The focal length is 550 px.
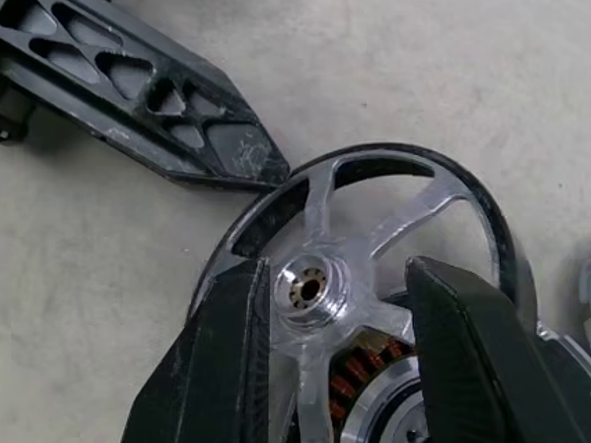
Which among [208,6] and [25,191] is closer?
[25,191]

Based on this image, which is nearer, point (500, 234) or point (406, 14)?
point (500, 234)

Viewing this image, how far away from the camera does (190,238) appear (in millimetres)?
147

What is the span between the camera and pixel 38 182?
0.147 metres

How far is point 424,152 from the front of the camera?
0.132 meters

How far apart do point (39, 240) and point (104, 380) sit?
0.041 meters

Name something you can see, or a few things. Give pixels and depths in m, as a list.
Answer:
- motor housing [368, 417]: 0.115 m
- spoked rotor [357, 298]: 0.122 m

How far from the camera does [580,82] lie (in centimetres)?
20.6

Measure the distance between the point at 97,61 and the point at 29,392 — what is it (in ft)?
0.256

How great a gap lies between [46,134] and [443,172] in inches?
4.30

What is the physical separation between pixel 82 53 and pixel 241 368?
86 mm

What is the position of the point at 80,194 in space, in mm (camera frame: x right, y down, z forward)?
(-59, -7, 146)

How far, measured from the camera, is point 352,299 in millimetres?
121

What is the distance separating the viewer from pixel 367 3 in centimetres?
20.3

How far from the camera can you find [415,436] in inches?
4.38

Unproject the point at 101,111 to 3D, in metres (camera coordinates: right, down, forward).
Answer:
(-0.044, -0.025, 0.123)

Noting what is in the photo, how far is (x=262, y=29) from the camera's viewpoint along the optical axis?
0.187 metres

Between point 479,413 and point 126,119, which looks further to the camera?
point 126,119
